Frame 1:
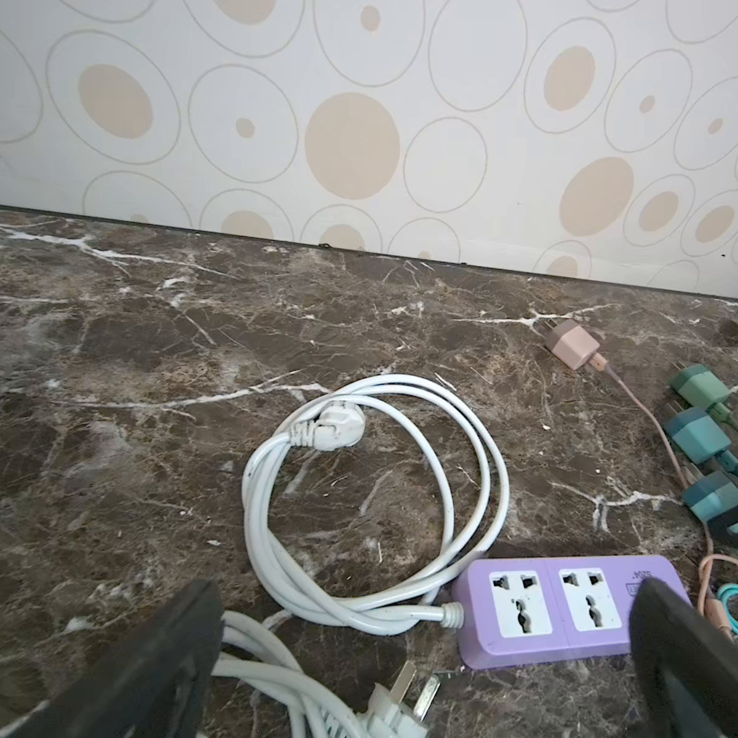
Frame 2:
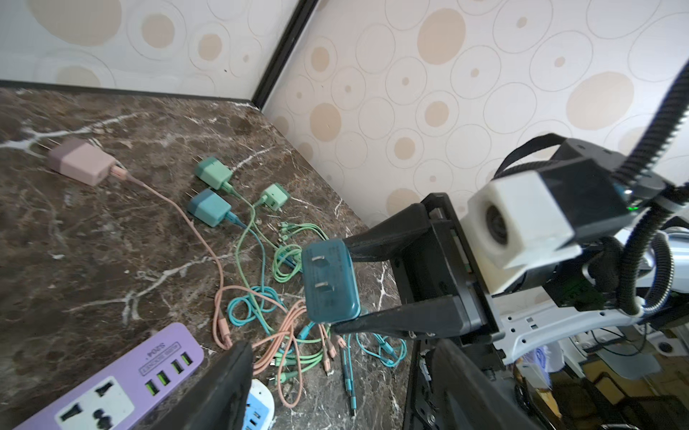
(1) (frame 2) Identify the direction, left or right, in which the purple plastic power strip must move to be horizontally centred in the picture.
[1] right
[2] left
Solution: 1
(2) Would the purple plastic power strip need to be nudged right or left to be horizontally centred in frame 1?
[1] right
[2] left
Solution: 2
